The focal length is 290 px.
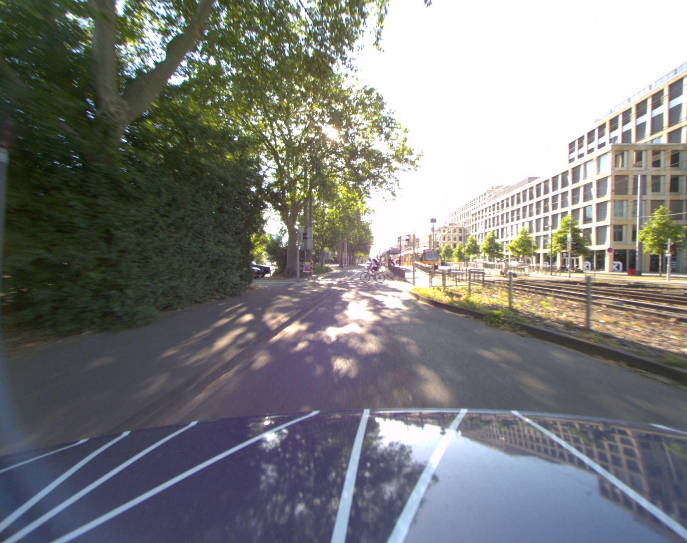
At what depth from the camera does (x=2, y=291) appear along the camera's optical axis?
5011mm

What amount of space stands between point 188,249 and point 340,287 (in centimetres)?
928

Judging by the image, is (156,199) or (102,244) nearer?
(102,244)

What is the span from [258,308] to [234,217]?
126 inches

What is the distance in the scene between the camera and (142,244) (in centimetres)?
670

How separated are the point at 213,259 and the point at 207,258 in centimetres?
44

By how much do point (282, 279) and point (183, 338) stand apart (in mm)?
16246

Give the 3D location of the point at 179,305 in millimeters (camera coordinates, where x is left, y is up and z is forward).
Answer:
(4244, -888, 7930)

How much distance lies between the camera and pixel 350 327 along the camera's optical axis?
23.7 ft

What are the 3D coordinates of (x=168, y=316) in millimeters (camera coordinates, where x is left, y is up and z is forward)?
(4390, -1135, 7727)

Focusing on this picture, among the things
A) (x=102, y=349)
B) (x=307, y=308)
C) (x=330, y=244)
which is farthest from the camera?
(x=330, y=244)

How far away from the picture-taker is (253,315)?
7.89 meters

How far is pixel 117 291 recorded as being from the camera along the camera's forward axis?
19.3 feet

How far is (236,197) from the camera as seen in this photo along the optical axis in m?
11.3

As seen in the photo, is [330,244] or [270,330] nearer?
[270,330]

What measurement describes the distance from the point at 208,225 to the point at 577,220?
4918 cm

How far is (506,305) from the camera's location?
902 centimetres

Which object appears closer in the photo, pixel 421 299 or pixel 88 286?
pixel 88 286

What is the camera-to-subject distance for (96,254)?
5.77m

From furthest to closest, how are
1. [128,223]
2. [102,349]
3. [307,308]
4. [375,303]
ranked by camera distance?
[375,303]
[307,308]
[128,223]
[102,349]

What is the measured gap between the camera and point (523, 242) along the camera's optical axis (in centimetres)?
5087

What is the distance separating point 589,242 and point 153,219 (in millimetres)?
58605

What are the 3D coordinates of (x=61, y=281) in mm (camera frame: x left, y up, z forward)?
(4845, -172, 5414)
